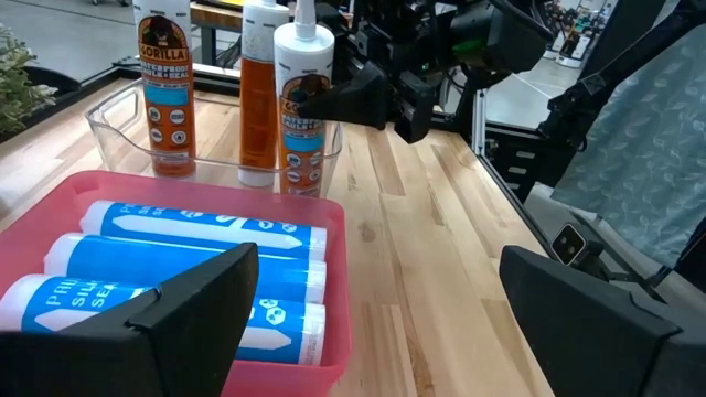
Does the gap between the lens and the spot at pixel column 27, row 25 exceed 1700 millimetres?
yes
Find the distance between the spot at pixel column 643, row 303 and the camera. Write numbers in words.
seventy-one millimetres
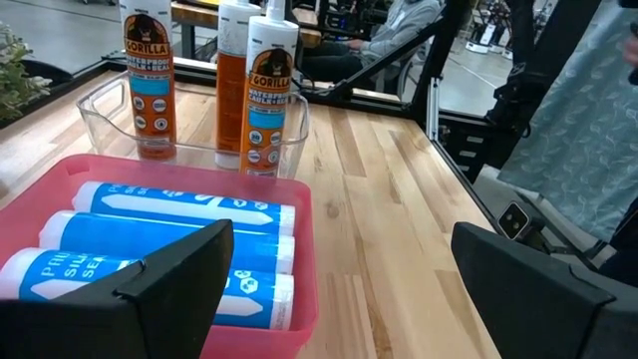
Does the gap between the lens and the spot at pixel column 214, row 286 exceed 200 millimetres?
no
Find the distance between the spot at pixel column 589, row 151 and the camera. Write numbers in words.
two thousand two hundred twenty-five millimetres
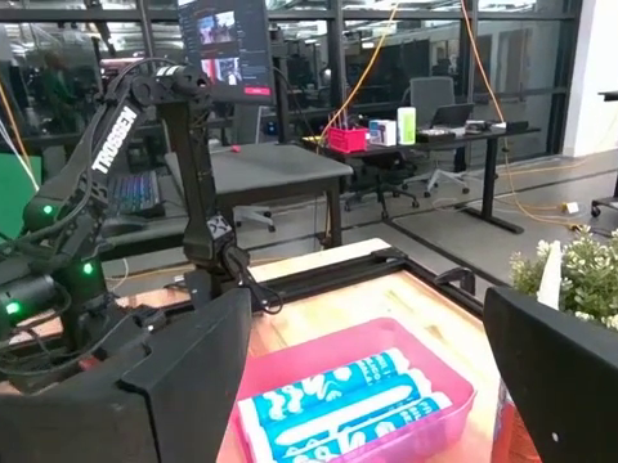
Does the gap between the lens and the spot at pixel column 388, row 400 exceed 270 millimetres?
yes
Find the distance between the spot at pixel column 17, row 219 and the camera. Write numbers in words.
two thousand seven hundred seventy-seven millimetres
